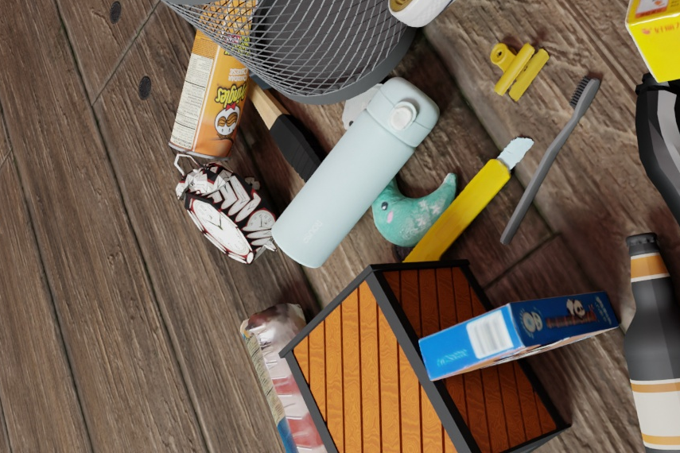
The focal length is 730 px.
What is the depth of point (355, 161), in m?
0.693
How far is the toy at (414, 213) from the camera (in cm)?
73.0
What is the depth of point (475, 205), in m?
0.670
